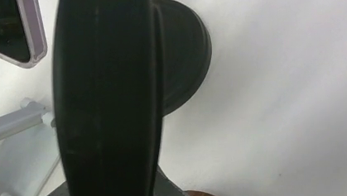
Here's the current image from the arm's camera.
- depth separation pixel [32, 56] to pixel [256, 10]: 128 mm
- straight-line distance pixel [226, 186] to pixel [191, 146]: 39 mm
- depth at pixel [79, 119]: 57 mm
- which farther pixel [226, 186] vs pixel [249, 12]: Pixel [249, 12]
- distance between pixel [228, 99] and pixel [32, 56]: 151 mm
